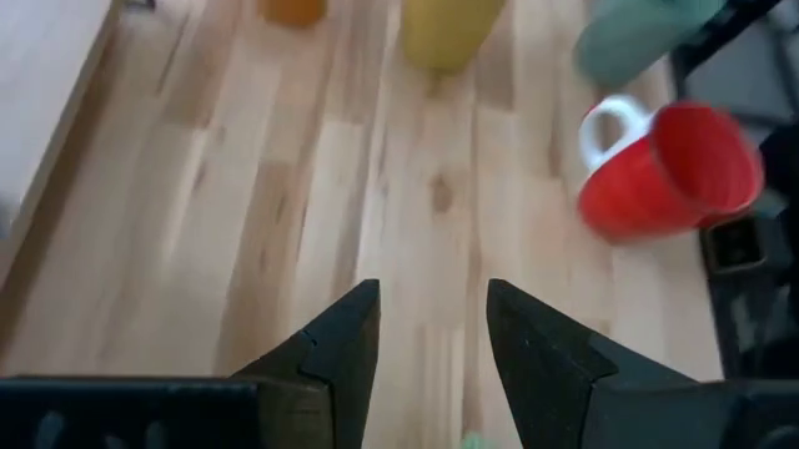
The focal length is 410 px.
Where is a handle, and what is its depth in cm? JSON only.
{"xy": [619, 105], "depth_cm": 29.9}
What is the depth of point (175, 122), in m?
0.323
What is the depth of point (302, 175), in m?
0.329
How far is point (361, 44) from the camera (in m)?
0.384
